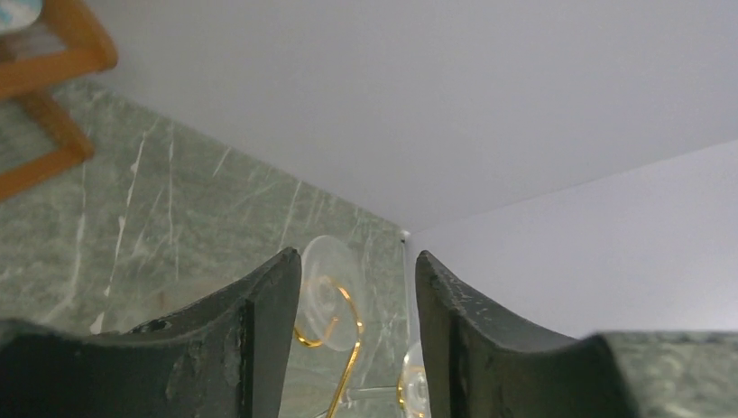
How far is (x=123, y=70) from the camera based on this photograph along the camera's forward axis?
47.6 centimetres

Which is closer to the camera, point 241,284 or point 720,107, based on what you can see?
point 241,284

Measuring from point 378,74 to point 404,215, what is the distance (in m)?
0.444

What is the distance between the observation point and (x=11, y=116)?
1.330 feet

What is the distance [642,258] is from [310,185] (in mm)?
612

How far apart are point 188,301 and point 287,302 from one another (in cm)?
43.8

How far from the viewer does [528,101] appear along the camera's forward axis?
0.555 meters

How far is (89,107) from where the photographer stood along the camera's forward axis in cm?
47.1

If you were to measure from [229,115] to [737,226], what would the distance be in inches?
31.73

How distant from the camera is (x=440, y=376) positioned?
0.092 m

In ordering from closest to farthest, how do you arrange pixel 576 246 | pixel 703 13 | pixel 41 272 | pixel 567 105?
pixel 41 272 → pixel 703 13 → pixel 567 105 → pixel 576 246

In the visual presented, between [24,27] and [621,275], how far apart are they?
85.4 centimetres

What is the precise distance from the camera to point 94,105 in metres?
0.477

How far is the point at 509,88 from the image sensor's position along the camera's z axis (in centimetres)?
53.2

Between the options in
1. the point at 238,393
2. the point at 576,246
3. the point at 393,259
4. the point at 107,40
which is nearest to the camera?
the point at 238,393

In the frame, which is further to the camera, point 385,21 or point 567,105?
point 567,105

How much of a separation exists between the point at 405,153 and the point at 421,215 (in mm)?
266

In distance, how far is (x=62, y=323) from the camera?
0.391 meters

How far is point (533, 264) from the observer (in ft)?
2.585

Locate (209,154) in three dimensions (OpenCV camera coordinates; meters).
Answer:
(-0.239, -0.081, 0.587)

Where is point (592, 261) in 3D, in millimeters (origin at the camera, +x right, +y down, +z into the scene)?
(420, 98, 721)

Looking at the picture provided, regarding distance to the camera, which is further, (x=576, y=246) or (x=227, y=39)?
(x=576, y=246)

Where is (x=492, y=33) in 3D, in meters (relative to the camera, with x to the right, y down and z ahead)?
(0.144, -0.204, 0.450)
